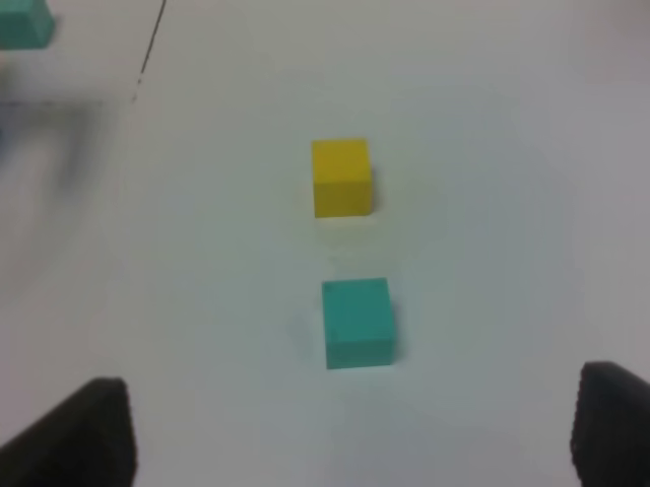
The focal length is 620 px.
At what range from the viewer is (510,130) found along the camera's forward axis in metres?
0.493

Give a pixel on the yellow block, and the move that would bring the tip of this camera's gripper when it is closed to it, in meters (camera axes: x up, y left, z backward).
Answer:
(342, 178), offset (0.074, -0.008, -0.288)

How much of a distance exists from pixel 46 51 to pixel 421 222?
35.7cm

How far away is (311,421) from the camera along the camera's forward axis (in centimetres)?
34.8

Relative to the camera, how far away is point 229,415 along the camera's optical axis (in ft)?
1.146

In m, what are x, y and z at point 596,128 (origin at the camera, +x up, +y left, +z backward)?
(0.092, -0.214, -0.496)

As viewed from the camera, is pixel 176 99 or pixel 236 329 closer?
pixel 236 329

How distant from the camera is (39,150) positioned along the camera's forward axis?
0.467 m

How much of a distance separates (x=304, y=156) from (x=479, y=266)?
15.6cm

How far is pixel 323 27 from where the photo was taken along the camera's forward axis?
0.569 meters

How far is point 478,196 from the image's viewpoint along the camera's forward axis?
0.451m

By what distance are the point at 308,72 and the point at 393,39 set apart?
0.298ft

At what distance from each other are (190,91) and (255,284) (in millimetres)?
199

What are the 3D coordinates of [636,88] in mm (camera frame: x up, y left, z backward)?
(132, -261, -527)

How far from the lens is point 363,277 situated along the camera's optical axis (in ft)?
1.337

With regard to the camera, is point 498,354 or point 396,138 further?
point 396,138

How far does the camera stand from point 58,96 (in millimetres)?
502
